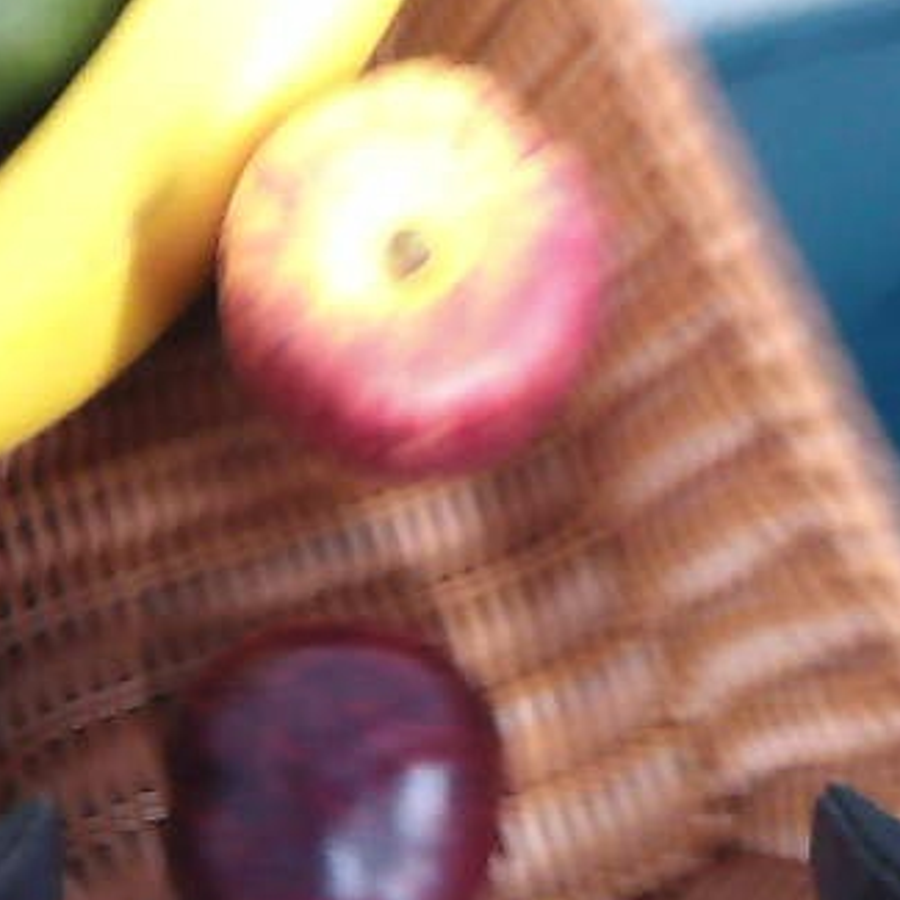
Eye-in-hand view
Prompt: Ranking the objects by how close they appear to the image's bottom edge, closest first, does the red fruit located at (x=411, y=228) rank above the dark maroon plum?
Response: No.

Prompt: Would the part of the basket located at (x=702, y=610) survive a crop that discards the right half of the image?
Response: No.

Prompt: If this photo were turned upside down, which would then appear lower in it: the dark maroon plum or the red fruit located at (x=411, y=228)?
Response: The red fruit.

